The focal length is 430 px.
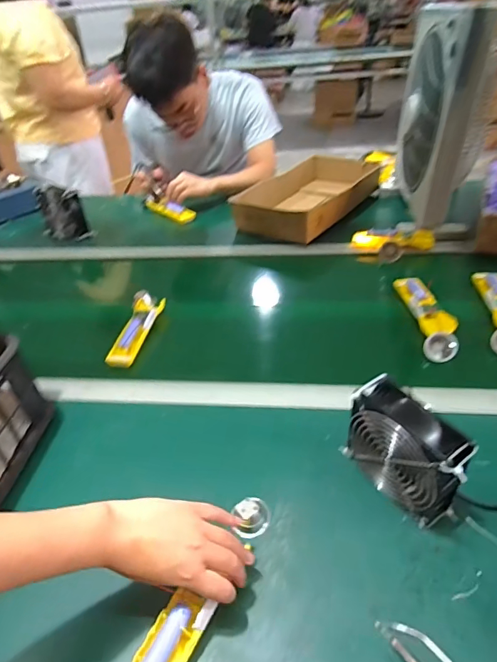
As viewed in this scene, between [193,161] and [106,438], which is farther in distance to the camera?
[193,161]

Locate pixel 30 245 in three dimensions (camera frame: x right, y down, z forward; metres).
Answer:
(-0.564, -0.221, 1.103)

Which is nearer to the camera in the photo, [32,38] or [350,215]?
[350,215]

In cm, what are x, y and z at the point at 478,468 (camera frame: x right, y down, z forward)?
(27.2, 16.3, 50.5)

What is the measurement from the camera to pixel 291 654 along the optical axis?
0.385m

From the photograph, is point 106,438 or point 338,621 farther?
point 106,438

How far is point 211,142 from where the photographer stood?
1.276 metres

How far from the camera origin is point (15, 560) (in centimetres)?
30.8

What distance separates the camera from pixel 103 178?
64.96 inches

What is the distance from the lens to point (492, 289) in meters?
0.729

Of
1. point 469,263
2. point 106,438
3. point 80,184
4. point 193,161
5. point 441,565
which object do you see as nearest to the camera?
point 441,565

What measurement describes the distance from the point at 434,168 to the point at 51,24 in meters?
1.110

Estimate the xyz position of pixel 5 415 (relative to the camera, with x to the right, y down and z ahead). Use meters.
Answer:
(-0.298, 0.103, 0.524)

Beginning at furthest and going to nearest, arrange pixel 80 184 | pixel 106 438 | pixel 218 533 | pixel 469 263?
pixel 80 184, pixel 469 263, pixel 106 438, pixel 218 533

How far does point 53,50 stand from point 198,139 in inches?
18.60

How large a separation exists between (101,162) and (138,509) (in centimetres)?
152.5

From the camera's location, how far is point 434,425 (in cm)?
43.2

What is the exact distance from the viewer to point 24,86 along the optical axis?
4.133 feet

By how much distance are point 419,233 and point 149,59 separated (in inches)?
28.12

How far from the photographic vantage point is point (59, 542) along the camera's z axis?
1.083 ft

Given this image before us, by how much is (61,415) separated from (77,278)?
0.837 metres

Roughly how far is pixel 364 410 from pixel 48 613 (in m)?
0.379

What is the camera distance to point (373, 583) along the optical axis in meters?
0.425
